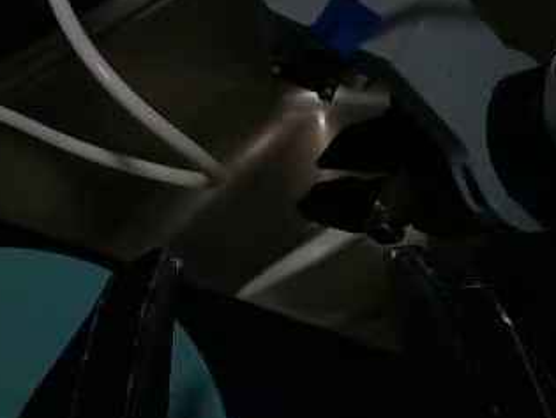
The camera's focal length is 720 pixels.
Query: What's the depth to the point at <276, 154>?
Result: 27.6 inches or so.
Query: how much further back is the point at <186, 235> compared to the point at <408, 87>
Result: 15.0 inches.
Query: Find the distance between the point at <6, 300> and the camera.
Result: I'd estimate 9.3 inches.
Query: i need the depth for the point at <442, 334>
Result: The point at <442, 334> sits about 3.4 inches away.
